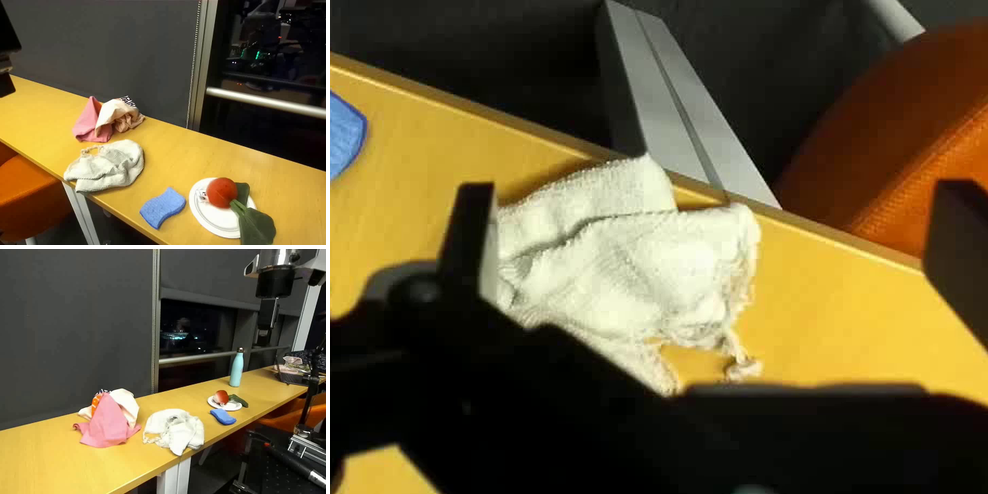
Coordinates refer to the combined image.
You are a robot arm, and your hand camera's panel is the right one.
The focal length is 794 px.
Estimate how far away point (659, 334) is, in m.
0.575
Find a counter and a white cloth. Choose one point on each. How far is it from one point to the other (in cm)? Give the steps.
Counter: at (402, 172), depth ≈ 55.4 cm
White cloth: at (630, 259), depth ≈ 54.0 cm
Gap across the image ≈ 16.9 cm
Depth gap = 55.4 - 54.0 = 1.4 cm
Straight-line distance = sqrt(gap across the image^2 + depth gap^2) = sqrt(16.9^2 + 1.4^2) = 17.0 cm
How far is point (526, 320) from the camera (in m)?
0.554
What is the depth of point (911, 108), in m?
0.776
